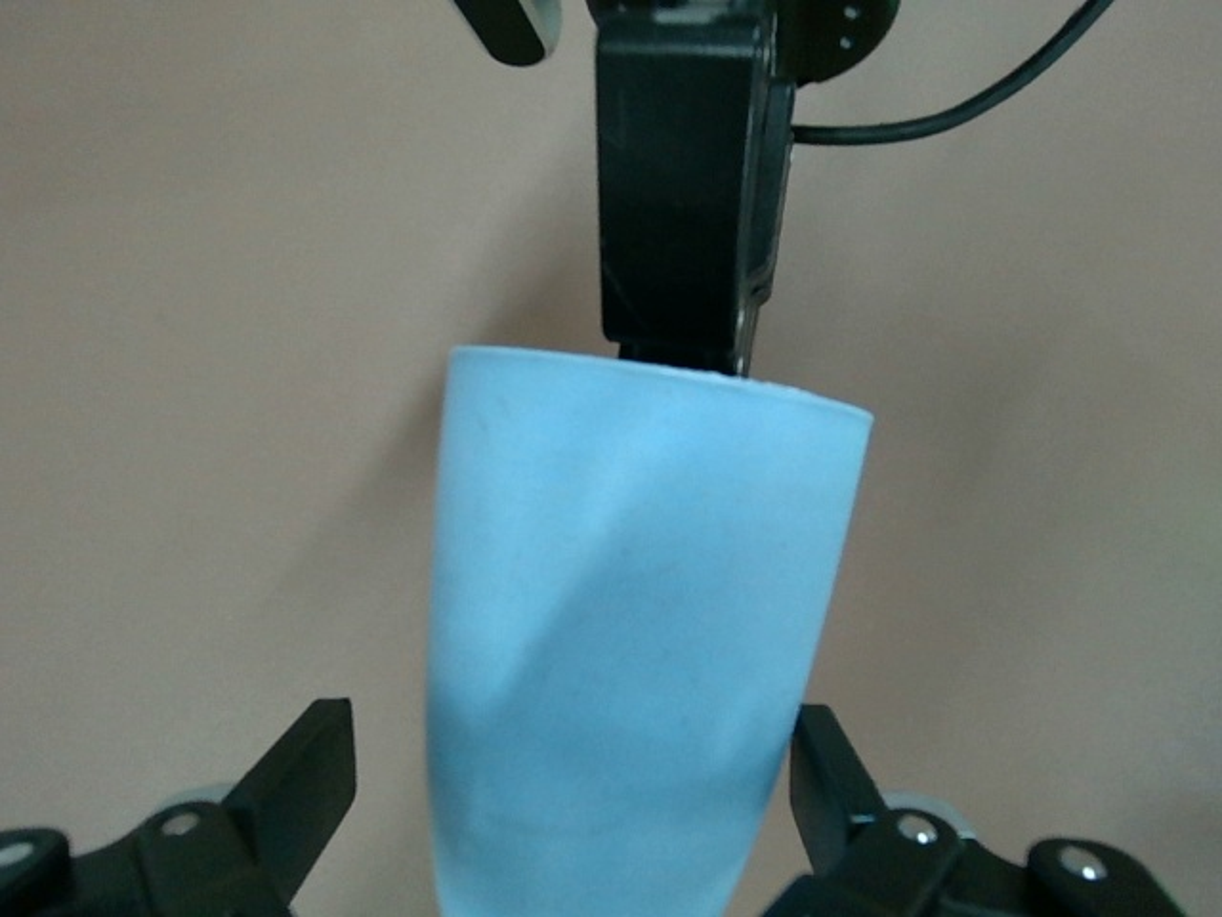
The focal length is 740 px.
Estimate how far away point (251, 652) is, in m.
0.407
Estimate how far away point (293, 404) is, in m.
0.428
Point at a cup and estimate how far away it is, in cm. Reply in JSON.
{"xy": [642, 520], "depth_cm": 11.5}
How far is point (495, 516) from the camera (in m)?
0.123
